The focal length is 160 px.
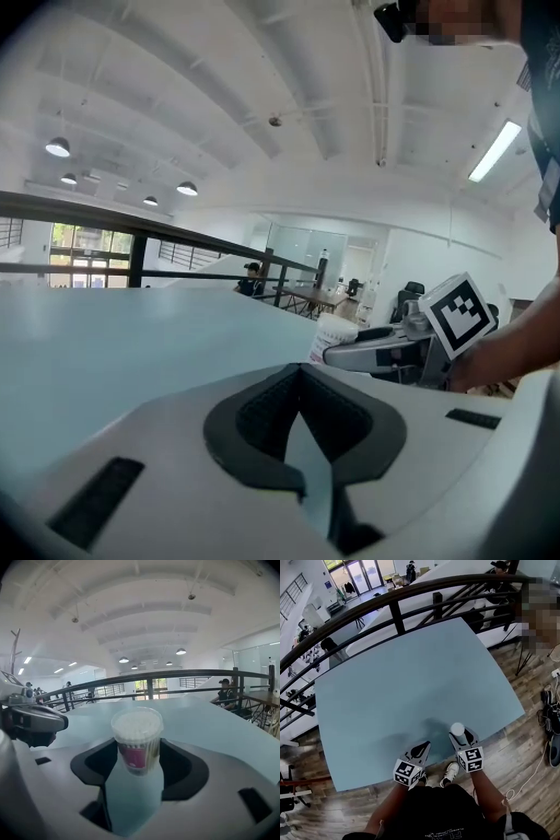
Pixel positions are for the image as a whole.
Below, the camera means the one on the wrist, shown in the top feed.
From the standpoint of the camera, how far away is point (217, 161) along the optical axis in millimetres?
3828

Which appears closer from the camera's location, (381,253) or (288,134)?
(288,134)

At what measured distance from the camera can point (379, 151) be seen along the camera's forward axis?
2.14m

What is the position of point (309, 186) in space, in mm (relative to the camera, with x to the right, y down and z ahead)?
(601, -2042, 3270)

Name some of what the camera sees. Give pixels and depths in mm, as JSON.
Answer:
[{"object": "container", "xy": [332, 333], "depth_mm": 193}]

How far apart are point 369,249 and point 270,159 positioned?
3.69m

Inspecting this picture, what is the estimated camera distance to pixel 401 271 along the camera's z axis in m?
2.51

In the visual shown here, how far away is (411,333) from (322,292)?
175.6 cm

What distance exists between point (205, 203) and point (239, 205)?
1591mm

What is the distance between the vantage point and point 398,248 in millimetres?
2544

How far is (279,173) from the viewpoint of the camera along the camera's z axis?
11.909ft

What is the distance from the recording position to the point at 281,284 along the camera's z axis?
1802mm

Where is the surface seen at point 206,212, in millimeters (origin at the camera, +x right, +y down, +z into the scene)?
(-2394, -2153, 4932)

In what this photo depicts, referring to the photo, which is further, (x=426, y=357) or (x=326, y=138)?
(x=326, y=138)

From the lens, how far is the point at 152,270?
2.314ft

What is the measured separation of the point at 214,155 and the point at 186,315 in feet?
15.91

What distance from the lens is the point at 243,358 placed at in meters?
0.33

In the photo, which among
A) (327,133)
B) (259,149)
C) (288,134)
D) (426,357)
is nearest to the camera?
(426,357)
